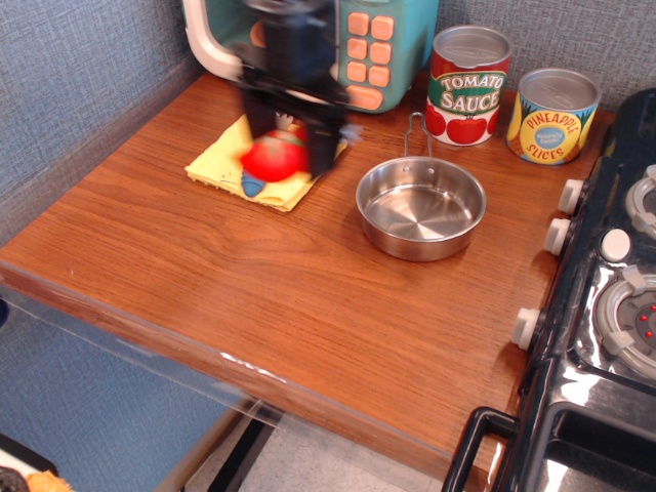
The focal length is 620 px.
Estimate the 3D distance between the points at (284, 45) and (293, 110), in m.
0.04
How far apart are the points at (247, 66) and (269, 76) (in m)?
0.04
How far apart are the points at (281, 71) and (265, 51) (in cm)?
1.5
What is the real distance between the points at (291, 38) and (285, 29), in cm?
0.6
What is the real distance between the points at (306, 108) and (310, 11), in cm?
6.1
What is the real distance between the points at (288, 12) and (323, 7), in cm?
2.4
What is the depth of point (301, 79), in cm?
37.1
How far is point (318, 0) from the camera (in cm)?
34.9
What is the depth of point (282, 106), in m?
0.40
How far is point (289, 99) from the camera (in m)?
0.39
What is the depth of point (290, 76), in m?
0.37
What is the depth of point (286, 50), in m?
0.36
